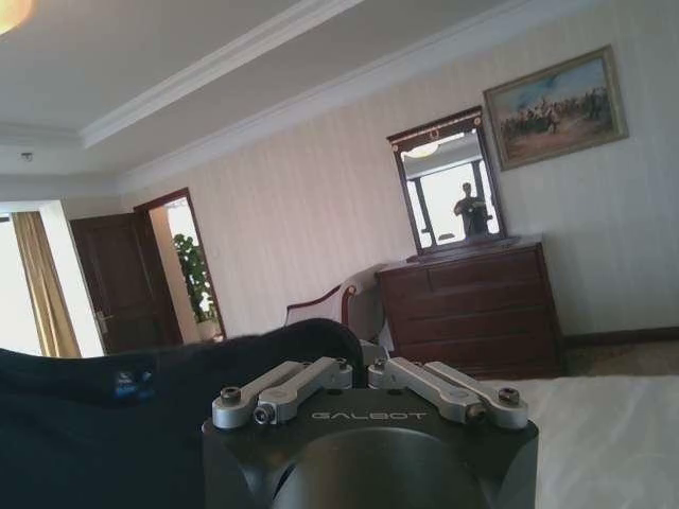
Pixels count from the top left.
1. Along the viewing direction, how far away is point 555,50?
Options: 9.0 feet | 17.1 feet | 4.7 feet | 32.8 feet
9.0 feet
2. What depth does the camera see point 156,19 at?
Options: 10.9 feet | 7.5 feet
7.5 feet
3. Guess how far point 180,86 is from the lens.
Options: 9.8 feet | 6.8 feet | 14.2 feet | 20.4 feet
9.8 feet
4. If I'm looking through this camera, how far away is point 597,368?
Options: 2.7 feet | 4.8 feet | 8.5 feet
8.5 feet
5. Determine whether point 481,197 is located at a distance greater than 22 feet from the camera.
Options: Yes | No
No
